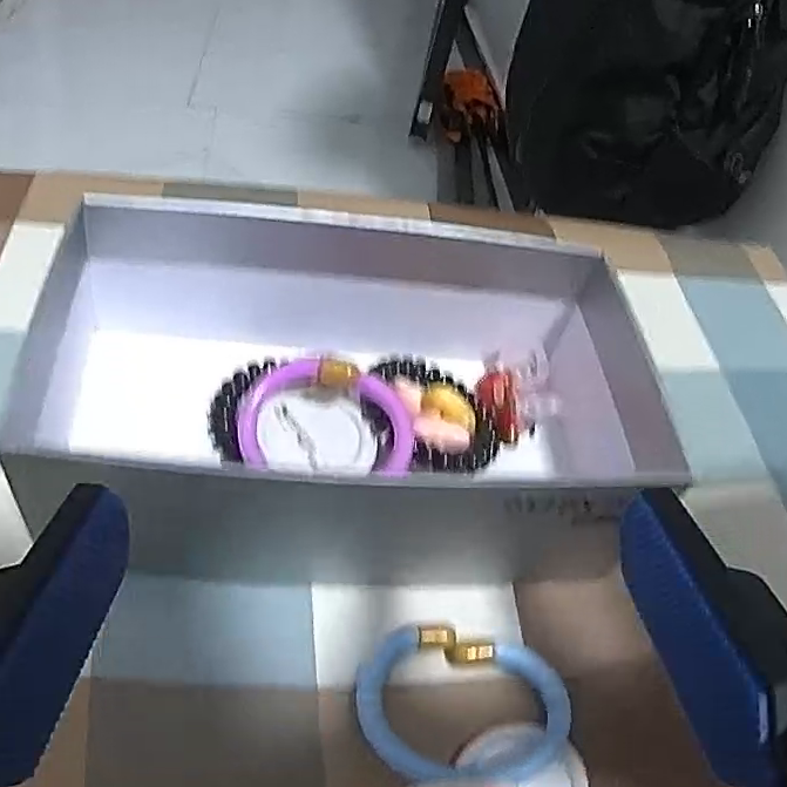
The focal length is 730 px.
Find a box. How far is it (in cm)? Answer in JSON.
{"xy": [160, 298], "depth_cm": 24.3}
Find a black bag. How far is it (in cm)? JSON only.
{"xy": [674, 1], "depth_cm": 43.3}
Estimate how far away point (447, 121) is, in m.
1.158
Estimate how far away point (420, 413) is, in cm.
23.6
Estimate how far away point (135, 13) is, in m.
1.390
